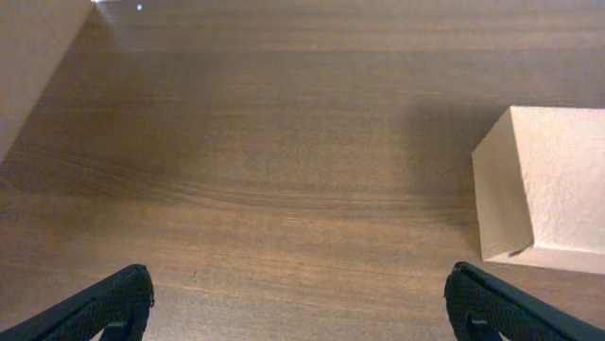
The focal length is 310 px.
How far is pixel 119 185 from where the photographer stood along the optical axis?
1.398ft

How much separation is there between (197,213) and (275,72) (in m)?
0.246

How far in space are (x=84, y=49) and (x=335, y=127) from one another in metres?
0.502

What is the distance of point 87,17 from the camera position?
0.609 meters

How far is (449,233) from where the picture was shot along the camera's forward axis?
34.5cm

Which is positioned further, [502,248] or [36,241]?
[36,241]

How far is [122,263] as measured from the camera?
1.232 ft

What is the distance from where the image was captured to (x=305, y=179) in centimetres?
39.6

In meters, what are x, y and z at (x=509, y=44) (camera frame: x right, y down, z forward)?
(0.309, -0.190, 0.453)

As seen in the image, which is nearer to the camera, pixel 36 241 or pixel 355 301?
pixel 355 301

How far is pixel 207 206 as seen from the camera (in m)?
0.395

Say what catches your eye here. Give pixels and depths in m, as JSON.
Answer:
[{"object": "box", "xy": [548, 190], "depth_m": 0.252}]

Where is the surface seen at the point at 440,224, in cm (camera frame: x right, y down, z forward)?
(15.7, 6.1, 35.1)

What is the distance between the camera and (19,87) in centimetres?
49.4

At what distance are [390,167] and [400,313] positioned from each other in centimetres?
16.9

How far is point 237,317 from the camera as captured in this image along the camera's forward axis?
33.3 centimetres

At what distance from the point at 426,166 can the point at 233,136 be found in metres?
0.263

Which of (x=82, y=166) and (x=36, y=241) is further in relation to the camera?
(x=82, y=166)
